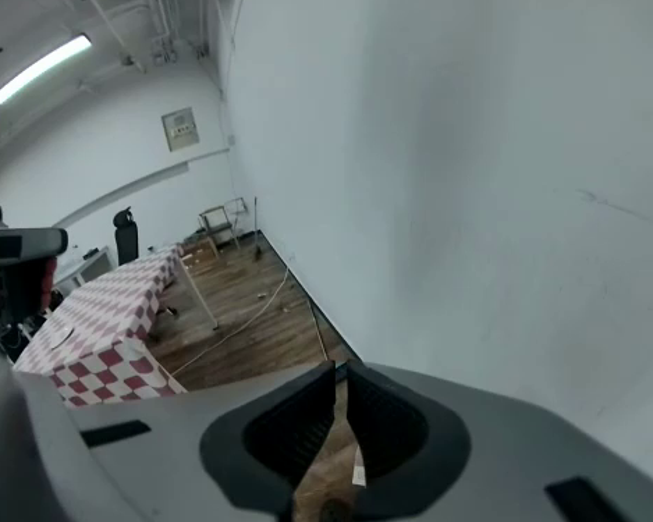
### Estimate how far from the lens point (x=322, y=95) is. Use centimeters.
Roughly 49 cm

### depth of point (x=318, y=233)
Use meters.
Roughly 0.92 m

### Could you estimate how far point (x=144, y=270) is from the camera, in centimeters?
Roughly 97 cm

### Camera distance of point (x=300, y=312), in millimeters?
Roughly 1580 mm

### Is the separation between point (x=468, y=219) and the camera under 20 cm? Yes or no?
No

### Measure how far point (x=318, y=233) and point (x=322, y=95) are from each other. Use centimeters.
Roughly 55 cm

